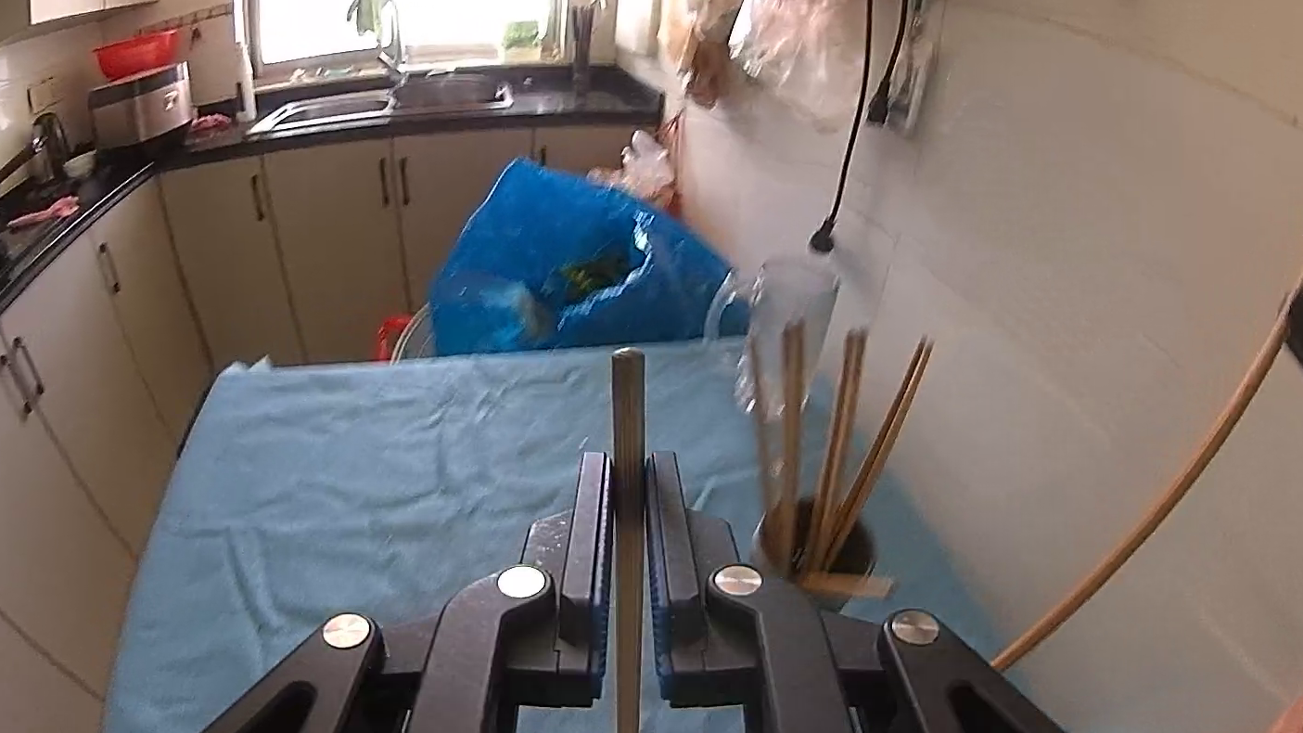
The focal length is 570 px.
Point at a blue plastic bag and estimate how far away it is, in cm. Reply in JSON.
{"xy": [562, 273], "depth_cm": 89.8}
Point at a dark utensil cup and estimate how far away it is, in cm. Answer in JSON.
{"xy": [812, 551], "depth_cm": 35.0}
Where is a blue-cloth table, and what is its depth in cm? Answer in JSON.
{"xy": [376, 500], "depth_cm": 43.9}
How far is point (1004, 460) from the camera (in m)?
0.479
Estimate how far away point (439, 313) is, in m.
0.748
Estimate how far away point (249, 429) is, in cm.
48.1
